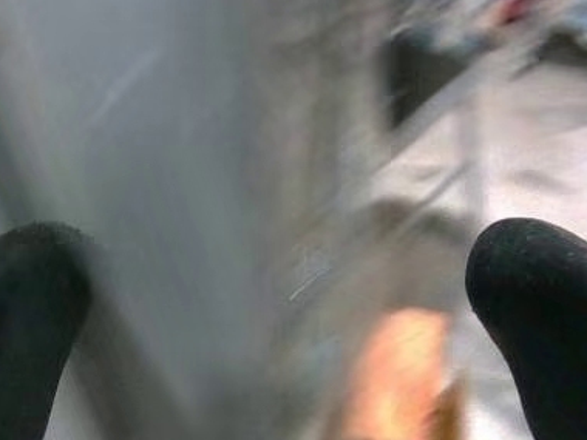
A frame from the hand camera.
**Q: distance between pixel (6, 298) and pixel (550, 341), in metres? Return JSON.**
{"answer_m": 0.067}

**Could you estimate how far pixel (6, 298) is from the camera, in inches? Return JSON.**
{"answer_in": 2.8}

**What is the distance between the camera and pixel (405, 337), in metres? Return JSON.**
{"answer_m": 0.806}

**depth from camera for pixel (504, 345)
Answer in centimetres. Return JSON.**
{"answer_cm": 9.3}

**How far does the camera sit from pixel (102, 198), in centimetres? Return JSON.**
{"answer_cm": 9.7}

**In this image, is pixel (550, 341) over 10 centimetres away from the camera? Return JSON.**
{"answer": false}

